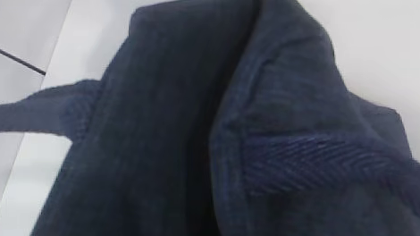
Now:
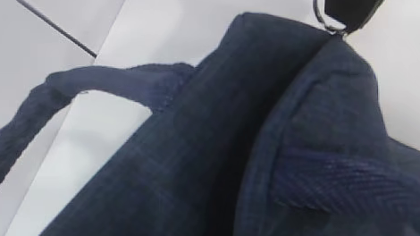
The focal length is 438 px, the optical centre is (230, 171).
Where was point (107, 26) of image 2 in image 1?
[52, 41]
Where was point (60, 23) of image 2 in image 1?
[1, 46]
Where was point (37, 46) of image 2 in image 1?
out of view
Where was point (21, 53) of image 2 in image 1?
out of view
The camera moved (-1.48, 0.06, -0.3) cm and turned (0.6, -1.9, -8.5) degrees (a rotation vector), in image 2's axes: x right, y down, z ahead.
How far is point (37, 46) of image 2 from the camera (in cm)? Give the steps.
Same point in image 1: out of view, so can't triangulate
Depth ~ 36.7 cm
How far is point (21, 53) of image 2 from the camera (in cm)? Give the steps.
Same point in image 1: out of view, so can't triangulate
Depth ~ 35.7 cm
